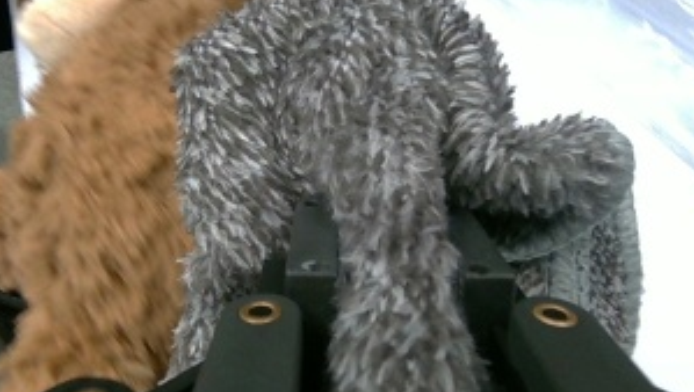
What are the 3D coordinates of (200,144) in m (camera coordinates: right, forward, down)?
(-0.029, 0.098, -0.010)

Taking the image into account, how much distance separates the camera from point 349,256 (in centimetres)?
7.7

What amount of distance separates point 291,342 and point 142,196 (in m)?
0.09

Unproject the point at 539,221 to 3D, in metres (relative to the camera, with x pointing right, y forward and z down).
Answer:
(0.036, 0.095, 0.005)

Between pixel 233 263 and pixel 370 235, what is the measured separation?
2.7 centimetres

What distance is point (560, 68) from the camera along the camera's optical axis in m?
0.29

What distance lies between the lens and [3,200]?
7.25 inches

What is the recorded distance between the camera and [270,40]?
0.11m

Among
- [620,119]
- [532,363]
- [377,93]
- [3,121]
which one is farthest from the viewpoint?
[3,121]

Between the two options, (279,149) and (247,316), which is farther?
(279,149)

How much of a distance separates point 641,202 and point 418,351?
0.21 metres

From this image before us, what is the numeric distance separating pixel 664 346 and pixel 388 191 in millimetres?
171

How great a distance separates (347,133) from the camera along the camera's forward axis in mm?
90

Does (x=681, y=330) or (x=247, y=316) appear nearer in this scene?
(x=247, y=316)

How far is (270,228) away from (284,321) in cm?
2.8

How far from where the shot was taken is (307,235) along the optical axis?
3.28 inches

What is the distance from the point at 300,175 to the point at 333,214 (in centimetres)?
1.3

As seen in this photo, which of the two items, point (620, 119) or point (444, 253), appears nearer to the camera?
point (444, 253)

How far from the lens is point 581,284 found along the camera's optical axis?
10.3 cm

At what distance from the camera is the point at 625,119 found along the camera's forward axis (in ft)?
0.86

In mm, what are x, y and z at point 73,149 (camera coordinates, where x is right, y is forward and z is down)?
(-81, 146, -14)

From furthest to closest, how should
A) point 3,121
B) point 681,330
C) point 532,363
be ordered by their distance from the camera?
point 3,121
point 681,330
point 532,363

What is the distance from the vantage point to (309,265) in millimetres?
76
